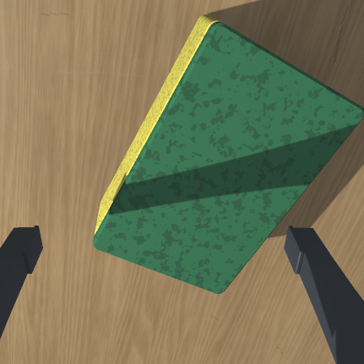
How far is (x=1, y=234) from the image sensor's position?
19.4cm

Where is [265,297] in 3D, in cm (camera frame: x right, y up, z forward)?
(5.1, -7.1, 23.3)

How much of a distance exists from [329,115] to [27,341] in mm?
220

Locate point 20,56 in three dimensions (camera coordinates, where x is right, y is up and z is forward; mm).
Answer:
(-68, 53, 152)

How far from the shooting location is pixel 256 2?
0.151 meters

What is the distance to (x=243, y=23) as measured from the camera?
154 mm

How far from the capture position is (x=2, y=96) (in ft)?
0.521

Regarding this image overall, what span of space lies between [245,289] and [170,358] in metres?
0.076

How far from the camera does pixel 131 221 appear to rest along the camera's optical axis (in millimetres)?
154

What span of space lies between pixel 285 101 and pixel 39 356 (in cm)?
22.1

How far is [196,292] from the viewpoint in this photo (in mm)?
226

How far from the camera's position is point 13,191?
0.597 ft

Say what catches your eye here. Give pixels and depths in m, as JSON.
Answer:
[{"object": "sponge", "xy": [219, 159], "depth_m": 0.144}]

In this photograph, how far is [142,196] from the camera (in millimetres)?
149
